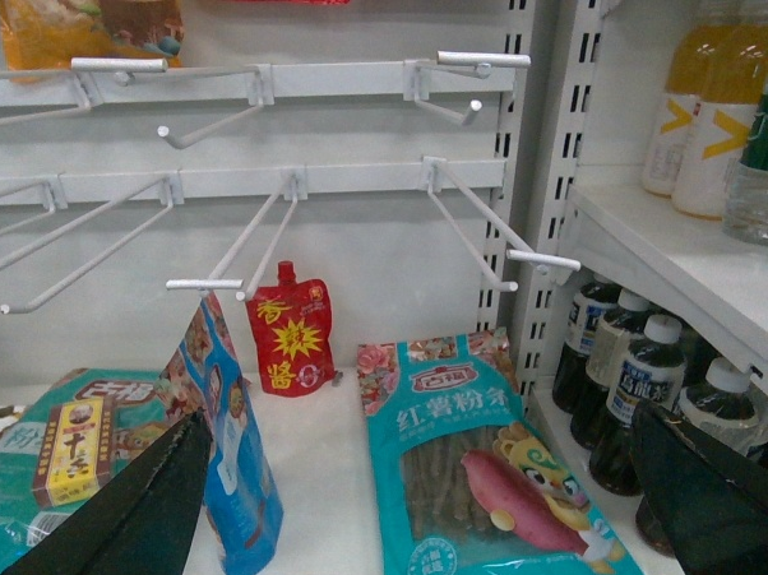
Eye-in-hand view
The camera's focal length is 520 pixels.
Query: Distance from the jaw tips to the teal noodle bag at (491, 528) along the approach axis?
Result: That'd be 19.8 centimetres.
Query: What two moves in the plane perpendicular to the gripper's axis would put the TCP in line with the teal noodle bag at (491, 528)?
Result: It's 9.3 centimetres right and 29.3 centimetres down in the gripper's frame.
